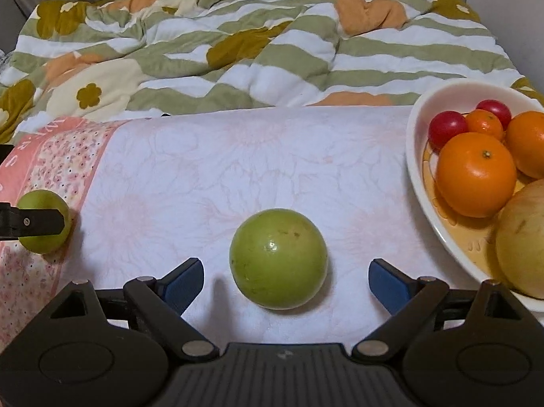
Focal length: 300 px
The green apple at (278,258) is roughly 0.05 metres across.
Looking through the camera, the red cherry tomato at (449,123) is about 0.19 metres away.
